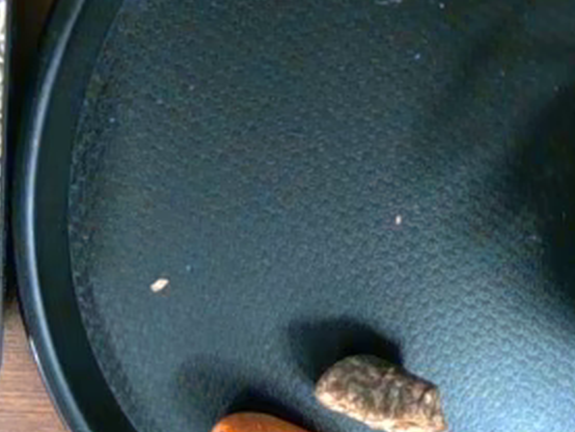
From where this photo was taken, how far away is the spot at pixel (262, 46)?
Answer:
~24.2 cm.
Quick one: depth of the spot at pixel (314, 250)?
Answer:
~26.5 cm.
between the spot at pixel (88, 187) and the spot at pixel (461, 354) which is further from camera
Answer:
The spot at pixel (461, 354).
